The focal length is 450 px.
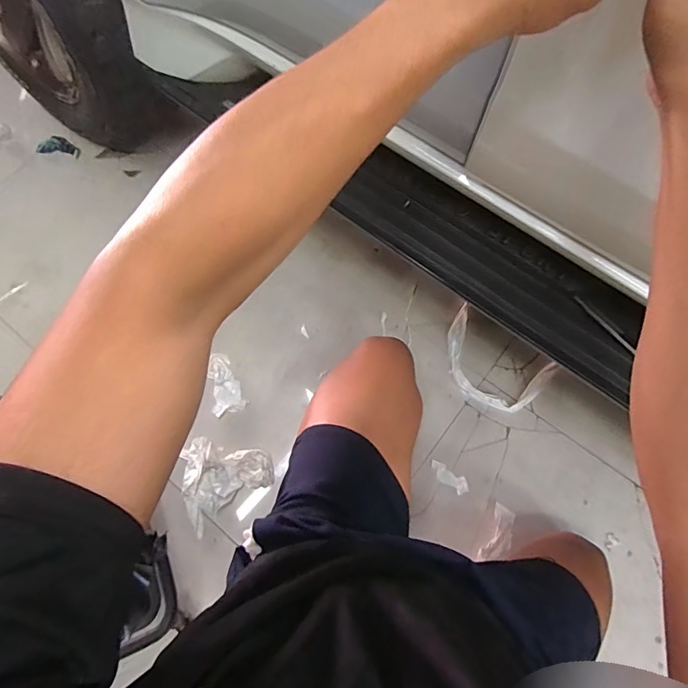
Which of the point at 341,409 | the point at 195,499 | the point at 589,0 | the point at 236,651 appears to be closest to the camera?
the point at 236,651

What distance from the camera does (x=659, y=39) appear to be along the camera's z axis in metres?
0.253

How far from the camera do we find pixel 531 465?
96.2 centimetres

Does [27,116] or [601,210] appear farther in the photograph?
[27,116]

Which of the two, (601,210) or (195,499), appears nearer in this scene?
(601,210)

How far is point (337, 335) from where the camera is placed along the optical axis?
1065 millimetres

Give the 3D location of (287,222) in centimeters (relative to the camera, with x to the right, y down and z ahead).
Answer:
(-3.1, -6.7, 24.7)

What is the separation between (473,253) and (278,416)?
534 mm

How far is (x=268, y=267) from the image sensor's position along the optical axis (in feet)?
0.871

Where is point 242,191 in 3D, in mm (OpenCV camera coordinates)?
(-51, -76, 223)

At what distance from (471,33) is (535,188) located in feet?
1.190

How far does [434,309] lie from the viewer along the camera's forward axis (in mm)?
1088

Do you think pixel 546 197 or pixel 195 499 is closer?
pixel 546 197

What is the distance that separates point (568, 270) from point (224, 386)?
723mm

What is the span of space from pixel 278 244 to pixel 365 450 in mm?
462

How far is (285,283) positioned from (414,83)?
2.942 ft

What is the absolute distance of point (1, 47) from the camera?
116.8 centimetres

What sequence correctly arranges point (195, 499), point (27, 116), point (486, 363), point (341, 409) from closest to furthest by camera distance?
point (341, 409) < point (195, 499) < point (486, 363) < point (27, 116)

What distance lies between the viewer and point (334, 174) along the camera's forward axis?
251mm

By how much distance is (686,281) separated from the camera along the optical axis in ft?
0.817

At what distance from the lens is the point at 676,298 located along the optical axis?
25.3cm

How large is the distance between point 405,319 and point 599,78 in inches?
28.45

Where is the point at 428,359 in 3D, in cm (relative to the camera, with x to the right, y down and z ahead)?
(19.7, 3.6, 104.3)
